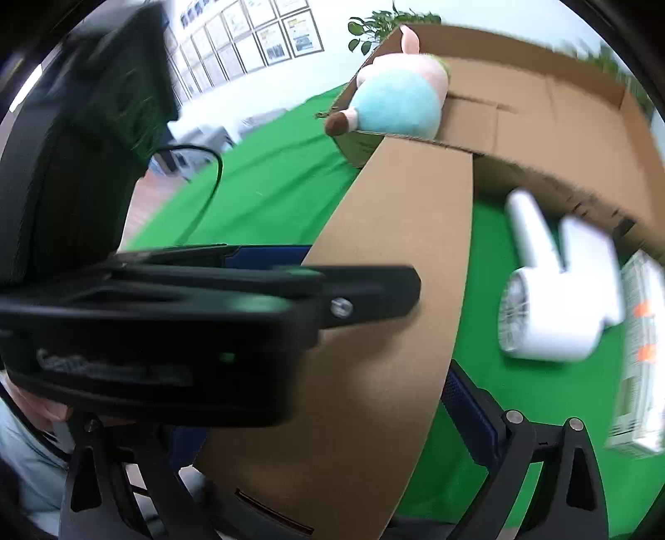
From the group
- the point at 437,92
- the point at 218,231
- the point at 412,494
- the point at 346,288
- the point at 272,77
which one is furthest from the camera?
the point at 272,77

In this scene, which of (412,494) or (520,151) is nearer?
(412,494)

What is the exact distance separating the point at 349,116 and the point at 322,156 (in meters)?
0.123

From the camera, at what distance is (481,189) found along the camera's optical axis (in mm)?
214

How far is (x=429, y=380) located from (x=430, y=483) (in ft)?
0.302

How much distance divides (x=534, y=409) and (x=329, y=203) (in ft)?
0.835

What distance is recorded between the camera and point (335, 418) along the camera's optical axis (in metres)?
0.082

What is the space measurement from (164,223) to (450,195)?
15.91 inches

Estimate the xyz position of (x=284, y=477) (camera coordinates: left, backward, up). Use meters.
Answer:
(0.017, -0.073, -0.070)

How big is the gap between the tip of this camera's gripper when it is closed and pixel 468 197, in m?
0.120

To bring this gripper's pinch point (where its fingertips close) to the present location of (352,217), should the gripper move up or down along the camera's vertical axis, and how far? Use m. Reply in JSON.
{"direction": "up", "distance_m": 0.071}

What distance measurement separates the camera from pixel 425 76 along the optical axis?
17.8 centimetres

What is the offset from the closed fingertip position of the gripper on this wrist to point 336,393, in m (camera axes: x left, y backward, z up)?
(-0.001, 0.043, -0.002)

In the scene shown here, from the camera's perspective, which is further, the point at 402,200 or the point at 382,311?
the point at 402,200

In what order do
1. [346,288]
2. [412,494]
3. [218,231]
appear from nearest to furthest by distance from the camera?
[346,288] → [412,494] → [218,231]

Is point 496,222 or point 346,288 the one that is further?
point 496,222

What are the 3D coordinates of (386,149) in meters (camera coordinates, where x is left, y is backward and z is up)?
(-0.039, -0.160, 0.097)

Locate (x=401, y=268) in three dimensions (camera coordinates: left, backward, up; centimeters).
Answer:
(-2.3, -8.1, 0.5)

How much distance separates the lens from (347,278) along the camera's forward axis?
71mm

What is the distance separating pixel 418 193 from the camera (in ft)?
0.439

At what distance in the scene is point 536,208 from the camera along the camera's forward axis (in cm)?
15.9

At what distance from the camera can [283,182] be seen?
29.9 cm

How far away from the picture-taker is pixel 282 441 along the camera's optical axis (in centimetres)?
7.9

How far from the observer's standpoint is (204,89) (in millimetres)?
1353

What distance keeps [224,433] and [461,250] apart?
5.19 inches

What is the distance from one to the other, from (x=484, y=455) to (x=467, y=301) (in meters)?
0.124

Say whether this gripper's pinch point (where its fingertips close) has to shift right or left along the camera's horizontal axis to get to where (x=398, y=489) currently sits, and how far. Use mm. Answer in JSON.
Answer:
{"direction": "right", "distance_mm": 23}
